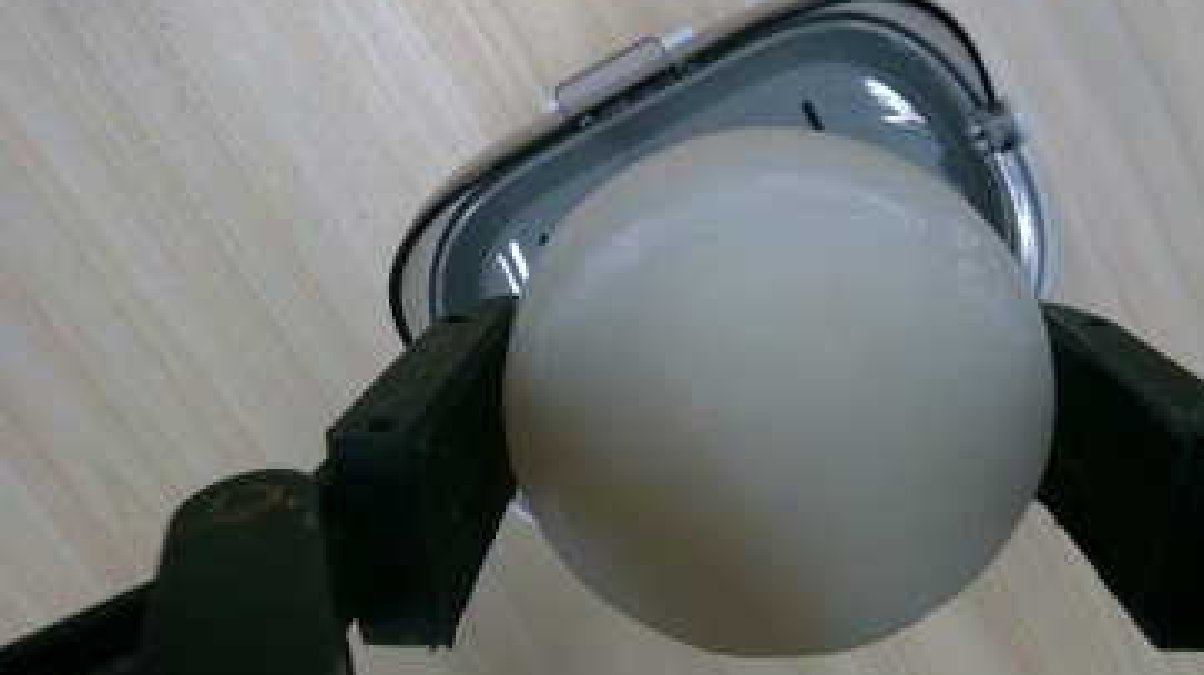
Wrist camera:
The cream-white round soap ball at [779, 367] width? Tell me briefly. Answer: Something like 2.4 inches.
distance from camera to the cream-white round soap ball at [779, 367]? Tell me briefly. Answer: Roughly 3.0 inches.
